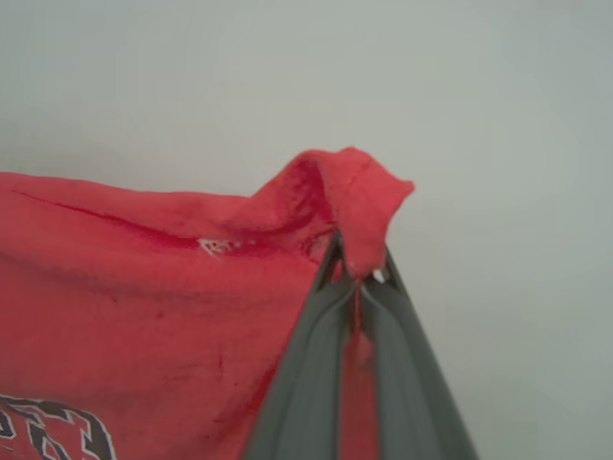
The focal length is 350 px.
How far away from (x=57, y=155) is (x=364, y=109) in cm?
28.9

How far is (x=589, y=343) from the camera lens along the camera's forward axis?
11.15 inches

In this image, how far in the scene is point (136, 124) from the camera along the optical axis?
31.4cm

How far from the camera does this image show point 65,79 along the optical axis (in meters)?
0.32

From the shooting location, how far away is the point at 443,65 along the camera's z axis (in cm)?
23.9

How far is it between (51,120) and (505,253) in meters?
0.42

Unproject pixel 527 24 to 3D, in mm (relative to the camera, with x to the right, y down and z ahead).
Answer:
(155, -145, 218)

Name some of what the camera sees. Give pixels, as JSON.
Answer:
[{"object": "garment", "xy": [112, 286]}]

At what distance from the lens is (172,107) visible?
0.985 ft

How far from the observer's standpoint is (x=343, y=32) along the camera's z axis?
0.823 feet

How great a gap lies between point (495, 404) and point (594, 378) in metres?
0.10

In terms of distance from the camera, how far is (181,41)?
0.927 ft

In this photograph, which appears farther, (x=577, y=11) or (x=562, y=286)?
(x=562, y=286)

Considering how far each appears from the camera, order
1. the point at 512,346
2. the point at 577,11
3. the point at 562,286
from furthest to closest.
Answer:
the point at 512,346 > the point at 562,286 > the point at 577,11

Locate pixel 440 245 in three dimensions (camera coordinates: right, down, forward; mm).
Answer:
(113, 13, 285)

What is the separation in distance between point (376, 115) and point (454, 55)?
7.0cm

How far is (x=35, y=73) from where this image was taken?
32.1 centimetres

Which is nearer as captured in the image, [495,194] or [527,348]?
[495,194]
